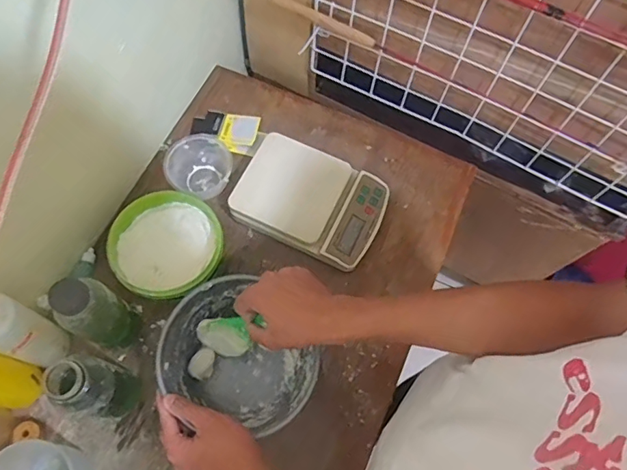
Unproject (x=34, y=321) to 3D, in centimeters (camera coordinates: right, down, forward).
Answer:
(-34.4, 10.7, 61.3)

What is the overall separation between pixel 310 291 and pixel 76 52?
0.431 m

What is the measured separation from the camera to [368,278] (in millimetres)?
762

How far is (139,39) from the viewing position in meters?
0.718

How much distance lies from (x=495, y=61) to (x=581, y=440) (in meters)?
0.577

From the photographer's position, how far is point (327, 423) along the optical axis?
679mm

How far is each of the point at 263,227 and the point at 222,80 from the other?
0.316 m

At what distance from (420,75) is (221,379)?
554 millimetres

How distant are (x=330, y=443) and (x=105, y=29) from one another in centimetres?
63.2

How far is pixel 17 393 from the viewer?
2.162 feet

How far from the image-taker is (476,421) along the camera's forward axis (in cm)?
39.7

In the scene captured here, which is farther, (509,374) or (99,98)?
(99,98)

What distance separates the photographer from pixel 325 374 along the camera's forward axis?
0.705 m

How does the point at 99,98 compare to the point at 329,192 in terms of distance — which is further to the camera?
the point at 329,192

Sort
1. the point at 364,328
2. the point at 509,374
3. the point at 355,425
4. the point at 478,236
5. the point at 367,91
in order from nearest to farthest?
the point at 509,374 < the point at 364,328 < the point at 355,425 < the point at 367,91 < the point at 478,236

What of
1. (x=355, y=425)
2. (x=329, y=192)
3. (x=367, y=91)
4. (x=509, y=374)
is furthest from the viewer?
(x=367, y=91)

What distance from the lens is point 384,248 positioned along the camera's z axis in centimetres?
78.9

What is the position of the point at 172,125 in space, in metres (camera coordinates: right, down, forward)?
(-0.239, -0.186, 0.845)

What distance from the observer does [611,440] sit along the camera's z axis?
0.257 metres

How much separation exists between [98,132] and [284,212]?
291 millimetres

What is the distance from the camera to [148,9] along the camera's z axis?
28.05 inches

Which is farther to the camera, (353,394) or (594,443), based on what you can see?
(353,394)

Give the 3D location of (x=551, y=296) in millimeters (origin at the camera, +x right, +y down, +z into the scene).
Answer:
(206, 53, 432)
